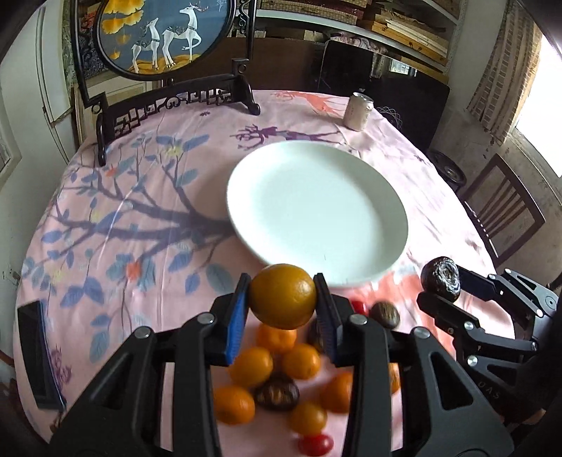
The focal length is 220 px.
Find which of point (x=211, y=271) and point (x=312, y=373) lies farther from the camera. Point (x=211, y=271)
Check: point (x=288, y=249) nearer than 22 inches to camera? Yes
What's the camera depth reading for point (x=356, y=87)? 39.6 inches
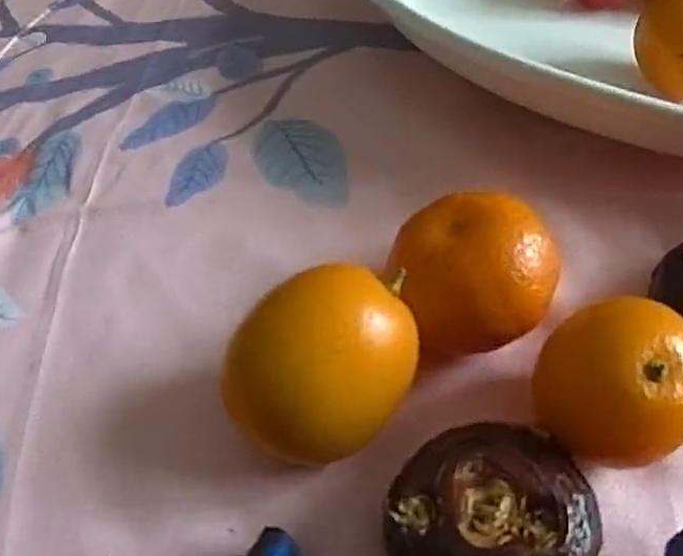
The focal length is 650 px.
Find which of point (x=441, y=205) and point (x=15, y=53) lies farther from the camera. Point (x=15, y=53)
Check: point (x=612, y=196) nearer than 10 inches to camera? Yes
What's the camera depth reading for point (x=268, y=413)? 4.5 inches
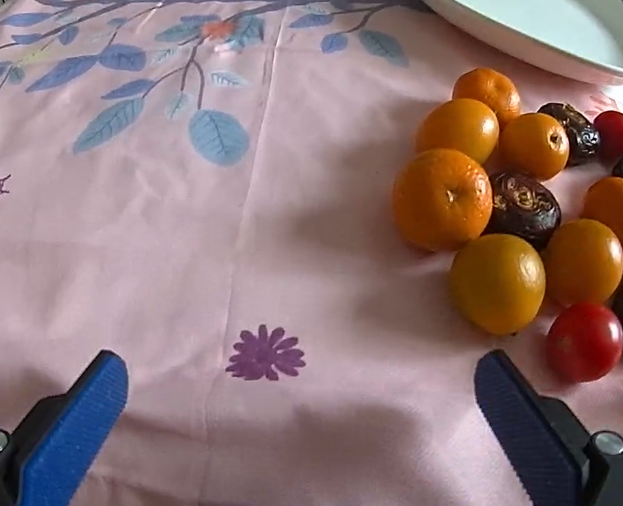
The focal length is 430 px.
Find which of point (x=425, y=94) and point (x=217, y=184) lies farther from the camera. Point (x=425, y=94)
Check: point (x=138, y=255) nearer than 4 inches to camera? No
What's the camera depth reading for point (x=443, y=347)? 5.9 inches
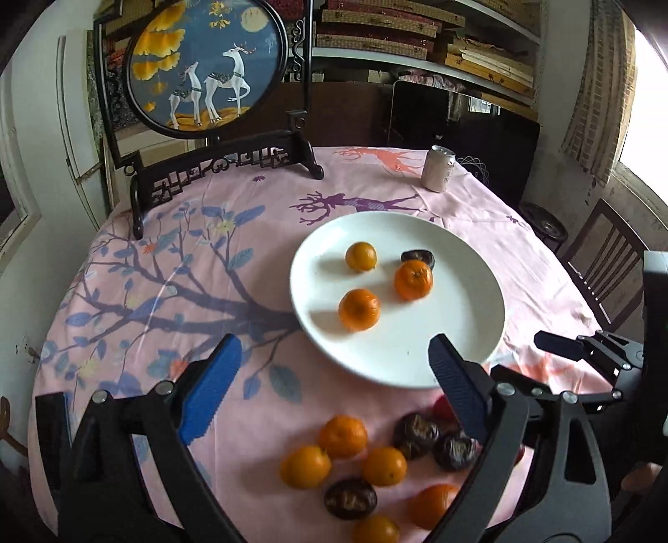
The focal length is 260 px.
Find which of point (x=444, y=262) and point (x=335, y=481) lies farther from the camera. Point (x=444, y=262)
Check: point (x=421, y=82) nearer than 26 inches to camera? No
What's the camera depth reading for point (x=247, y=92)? 14.9 inches
